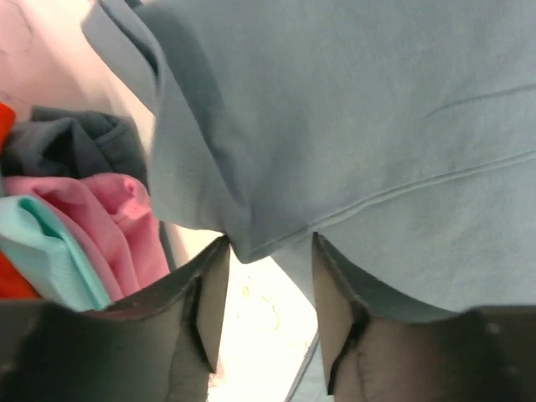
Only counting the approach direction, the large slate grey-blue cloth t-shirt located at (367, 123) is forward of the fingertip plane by 4.3 centimetres.
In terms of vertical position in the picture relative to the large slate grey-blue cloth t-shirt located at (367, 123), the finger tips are further down.
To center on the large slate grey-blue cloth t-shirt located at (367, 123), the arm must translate right.
